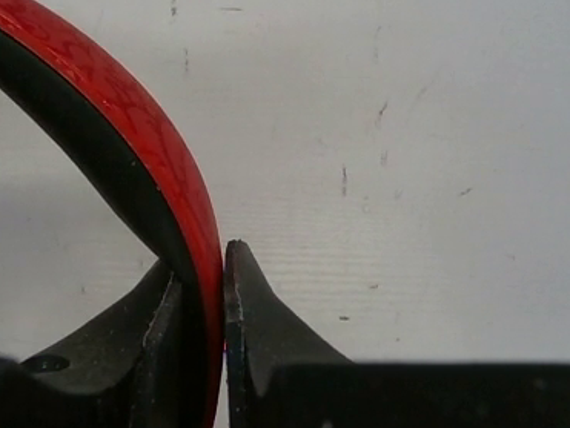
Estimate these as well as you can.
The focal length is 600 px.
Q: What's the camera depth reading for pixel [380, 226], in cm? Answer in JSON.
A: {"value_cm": 31.0}
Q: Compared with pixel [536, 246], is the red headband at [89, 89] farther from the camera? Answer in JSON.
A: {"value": false}
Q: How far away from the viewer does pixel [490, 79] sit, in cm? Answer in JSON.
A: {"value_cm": 33.3}
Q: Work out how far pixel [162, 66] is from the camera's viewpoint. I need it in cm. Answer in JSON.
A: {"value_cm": 31.1}
